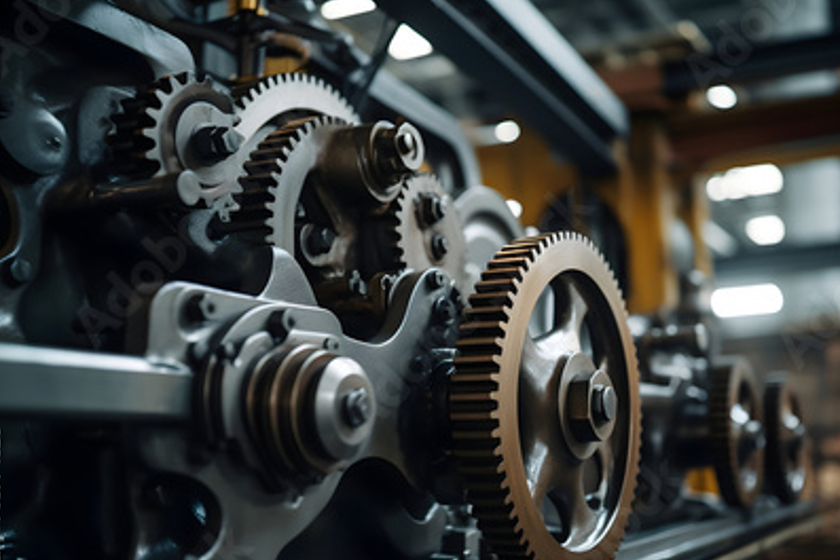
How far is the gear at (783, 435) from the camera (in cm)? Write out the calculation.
Opposite edges: (784, 381), (788, 504)
Actual size: about 31.2 cm
Size in pixels = sqrt((788 - 784)^2 + (504 - 381)^2) = 123 px
Focal length: about 930 px
Distance = focal length * actual size / size in pixels = 930 * 31.2 / 123 = 235.9 cm
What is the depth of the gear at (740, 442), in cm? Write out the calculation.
Opposite edges: (728, 357), (743, 509)
Actual size: about 33.5 cm
Size in pixels = sqrt((743 - 728)^2 + (509 - 357)^2) = 153 px
Distance = focal length * actual size / size in pixels = 930 * 33.5 / 153 = 203.6 cm
